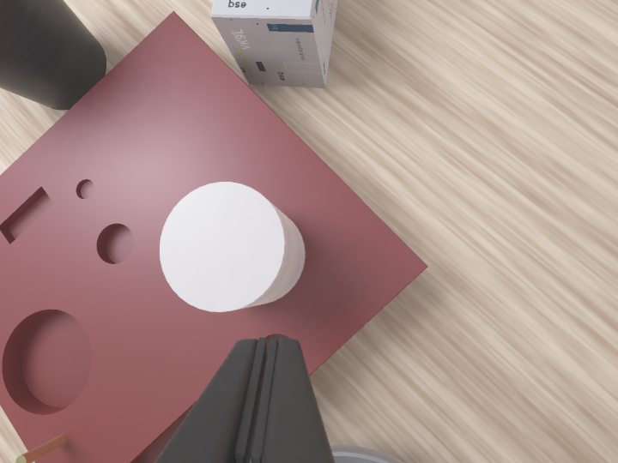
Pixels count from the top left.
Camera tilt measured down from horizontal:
78 deg
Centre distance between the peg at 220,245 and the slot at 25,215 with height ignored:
13 centimeters
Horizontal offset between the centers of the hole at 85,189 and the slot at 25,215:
4 centimeters
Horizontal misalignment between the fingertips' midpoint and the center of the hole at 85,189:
14 centimeters
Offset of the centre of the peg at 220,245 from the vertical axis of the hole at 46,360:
12 centimeters
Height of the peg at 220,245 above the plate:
5 centimeters
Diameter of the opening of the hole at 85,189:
1 centimeter
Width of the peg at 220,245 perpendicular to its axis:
5 centimeters
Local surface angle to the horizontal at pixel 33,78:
83 deg
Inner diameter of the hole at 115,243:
2 centimeters
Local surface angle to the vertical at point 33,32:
7 deg
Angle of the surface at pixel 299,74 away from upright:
0 deg
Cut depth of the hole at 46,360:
1 centimeter
